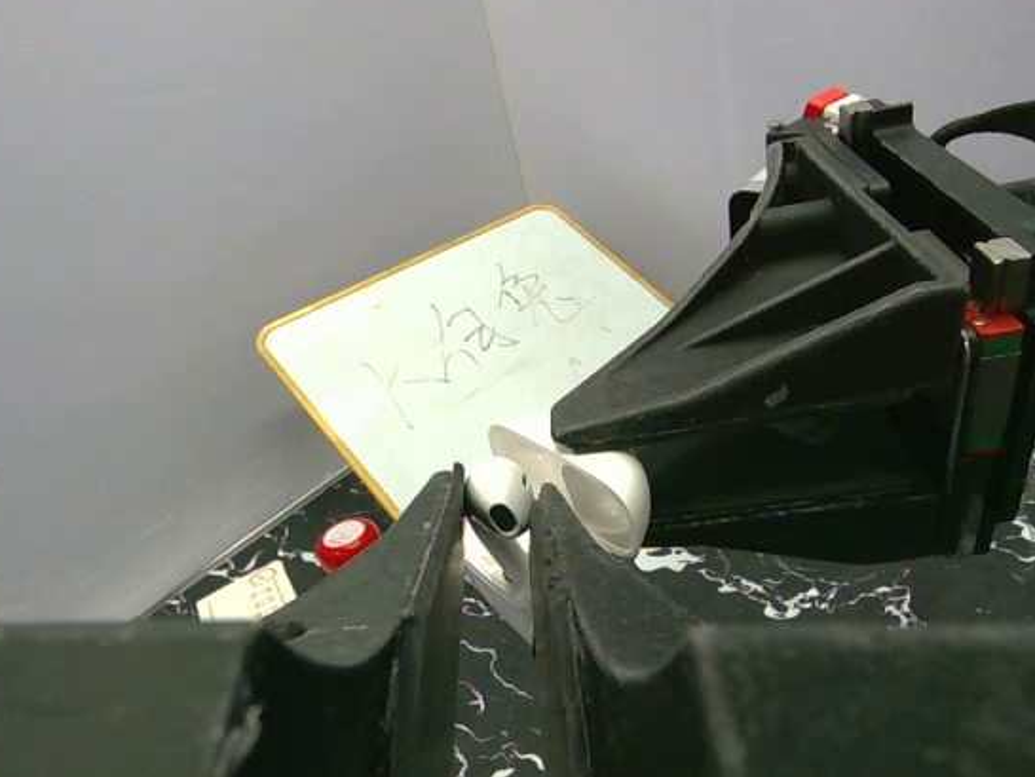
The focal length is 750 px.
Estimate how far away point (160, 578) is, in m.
0.560
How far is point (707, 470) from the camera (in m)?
0.170
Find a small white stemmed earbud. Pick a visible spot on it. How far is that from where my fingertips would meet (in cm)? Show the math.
Where the fingertips would meet: pixel (497, 502), depth ≈ 14.9 cm
Small white stemmed earbud: pixel (496, 483), depth ≈ 13.8 cm
Forward = object depth - fingertip depth = 13.8 - 14.9 = -1.1 cm
Right of the fingertips ≈ 0.0 cm
Down from the fingertips ≈ -0.5 cm
Straight-line distance = √(forward² + right² + down²) = √((-1.1)² + 0.0² + (-0.5)²) = 1.2 cm
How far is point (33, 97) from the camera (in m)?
0.449
